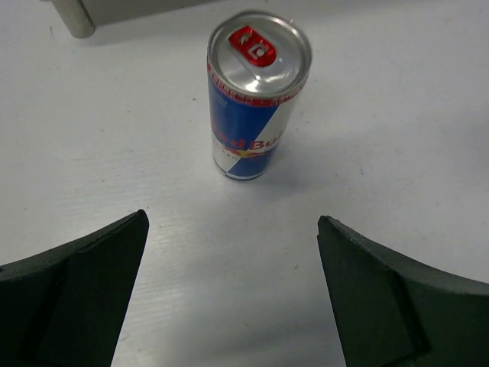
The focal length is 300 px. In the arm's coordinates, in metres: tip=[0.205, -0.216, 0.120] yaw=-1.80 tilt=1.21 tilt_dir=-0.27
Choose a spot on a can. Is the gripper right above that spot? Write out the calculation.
Can: at (258, 53)
Spot straight below the gripper: (222, 246)
Gap right in the image ~ 0.009 m
Gap up in the image ~ 0.076 m
Image right, in the arm's axes = (cos(yaw), sin(yaw)) = (cos(-1.80), sin(-1.80)) = (-0.227, -0.974)
Image up, in the arm's axes = (-sin(yaw), cos(yaw)) = (0.974, -0.227)
Move = gap right * image right + gap up * image up = 0.009 * (-0.227, -0.974) + 0.076 * (0.974, -0.227) = (0.072, -0.026) m
New position = tip + move = (0.205, -0.216) + (0.072, -0.026) = (0.277, -0.242) m
Distance to move = sqrt(0.072**2 + (-0.026)**2) = 0.077 m
Lined up (within 0.02 m)? 0.077 >= 0.02, so no
